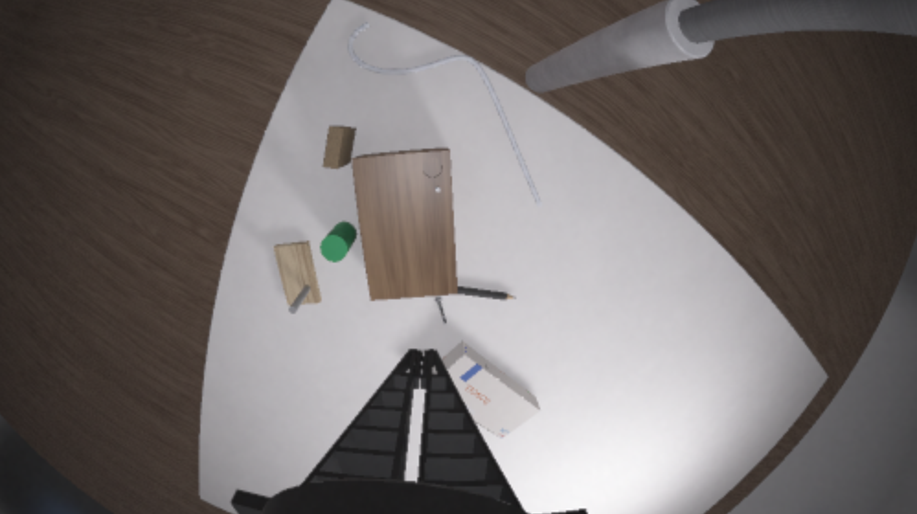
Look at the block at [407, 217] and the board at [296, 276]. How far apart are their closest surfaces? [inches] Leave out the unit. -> 3
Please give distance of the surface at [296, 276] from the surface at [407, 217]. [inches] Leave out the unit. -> 7
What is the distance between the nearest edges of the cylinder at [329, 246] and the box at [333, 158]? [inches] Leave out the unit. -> 3
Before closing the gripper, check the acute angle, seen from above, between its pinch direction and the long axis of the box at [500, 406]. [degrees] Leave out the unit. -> 43
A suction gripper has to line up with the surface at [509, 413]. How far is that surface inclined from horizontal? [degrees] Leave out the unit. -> 0
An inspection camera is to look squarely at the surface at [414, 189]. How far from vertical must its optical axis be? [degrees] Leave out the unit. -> 0
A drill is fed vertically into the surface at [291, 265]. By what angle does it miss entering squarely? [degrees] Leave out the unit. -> 0
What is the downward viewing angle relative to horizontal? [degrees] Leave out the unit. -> 69
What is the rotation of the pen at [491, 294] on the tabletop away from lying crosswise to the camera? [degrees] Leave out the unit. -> 11
